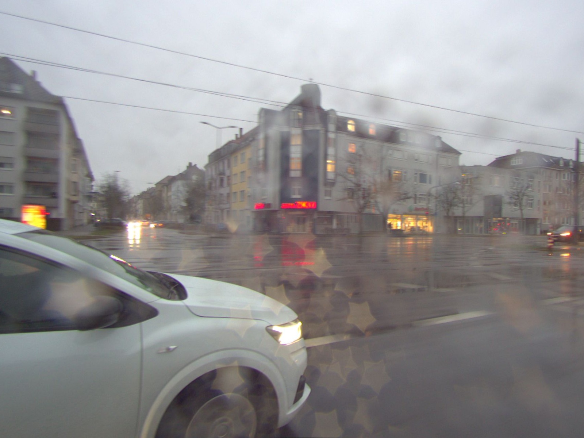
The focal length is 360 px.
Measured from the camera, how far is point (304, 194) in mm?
47167

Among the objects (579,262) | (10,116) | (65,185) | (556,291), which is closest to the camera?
(556,291)

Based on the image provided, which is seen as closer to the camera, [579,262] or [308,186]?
[579,262]

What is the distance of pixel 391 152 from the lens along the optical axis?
5566 cm

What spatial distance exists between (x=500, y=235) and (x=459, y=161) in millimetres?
38272

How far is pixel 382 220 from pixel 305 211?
13.2m

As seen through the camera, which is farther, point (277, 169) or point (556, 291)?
point (277, 169)

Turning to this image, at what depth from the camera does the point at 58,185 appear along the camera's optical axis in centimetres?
4243

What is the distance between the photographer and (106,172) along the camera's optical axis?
54668mm

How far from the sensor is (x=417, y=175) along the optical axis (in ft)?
191

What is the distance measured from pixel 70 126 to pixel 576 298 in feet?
203

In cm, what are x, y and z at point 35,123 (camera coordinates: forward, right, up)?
(4099, -2804, 1008)

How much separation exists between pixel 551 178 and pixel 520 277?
2389 inches

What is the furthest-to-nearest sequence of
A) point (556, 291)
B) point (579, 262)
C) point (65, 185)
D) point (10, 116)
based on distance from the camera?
point (65, 185), point (10, 116), point (579, 262), point (556, 291)

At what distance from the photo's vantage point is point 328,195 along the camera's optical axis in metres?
49.4

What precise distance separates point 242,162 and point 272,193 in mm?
16896

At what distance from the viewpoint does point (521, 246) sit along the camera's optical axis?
2375cm

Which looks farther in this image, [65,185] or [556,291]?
[65,185]

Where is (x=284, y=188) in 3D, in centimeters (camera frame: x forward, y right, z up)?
(4821, -99, 398)

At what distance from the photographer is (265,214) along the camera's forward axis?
59.0 metres

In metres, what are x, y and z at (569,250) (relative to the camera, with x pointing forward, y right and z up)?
(19.62, 15.74, -1.69)

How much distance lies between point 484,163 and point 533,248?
128ft

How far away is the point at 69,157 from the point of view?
178 ft
